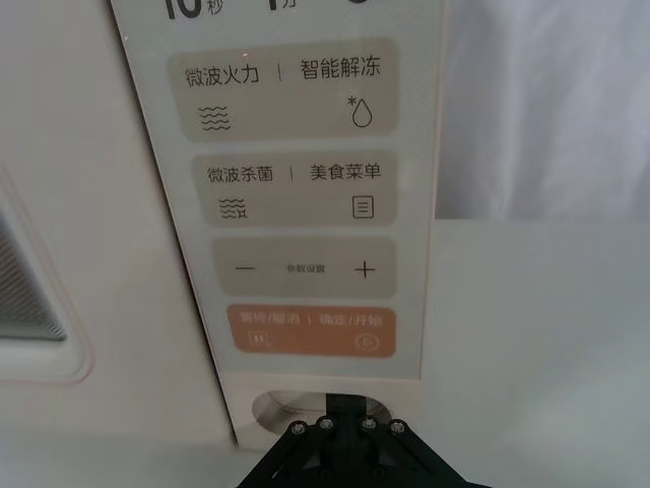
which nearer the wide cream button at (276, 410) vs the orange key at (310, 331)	orange key
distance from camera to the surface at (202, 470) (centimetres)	19
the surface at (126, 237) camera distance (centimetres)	13
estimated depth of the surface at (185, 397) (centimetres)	17
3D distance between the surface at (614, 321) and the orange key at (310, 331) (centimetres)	22
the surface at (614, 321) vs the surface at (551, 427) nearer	surface at (551, 427)
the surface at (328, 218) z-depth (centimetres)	12
